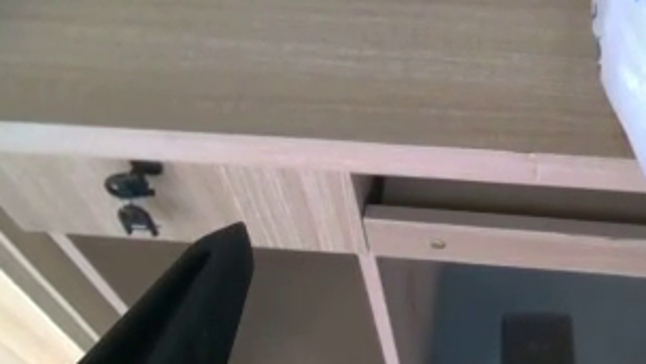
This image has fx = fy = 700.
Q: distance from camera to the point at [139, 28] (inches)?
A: Approximately 20.1 inches
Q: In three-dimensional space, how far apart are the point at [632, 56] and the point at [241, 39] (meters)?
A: Approximately 0.260 meters
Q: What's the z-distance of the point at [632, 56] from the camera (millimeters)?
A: Approximately 321 millimeters
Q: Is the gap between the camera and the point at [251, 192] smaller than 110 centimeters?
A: Yes
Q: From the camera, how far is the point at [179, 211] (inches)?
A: Approximately 20.7 inches
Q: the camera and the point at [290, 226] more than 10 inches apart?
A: Yes
